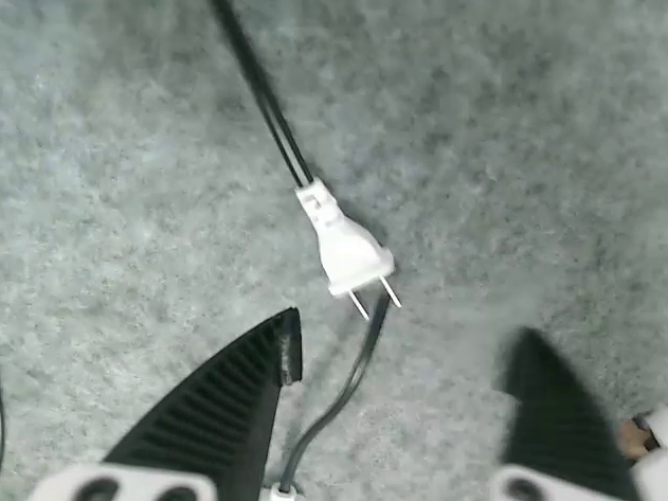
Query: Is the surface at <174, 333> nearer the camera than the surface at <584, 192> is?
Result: No
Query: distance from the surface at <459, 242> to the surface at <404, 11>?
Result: About 7.7 cm
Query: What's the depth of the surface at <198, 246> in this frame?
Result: About 17.5 cm
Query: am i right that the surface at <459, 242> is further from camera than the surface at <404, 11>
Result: Yes
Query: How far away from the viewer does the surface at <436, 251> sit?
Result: About 17.2 cm
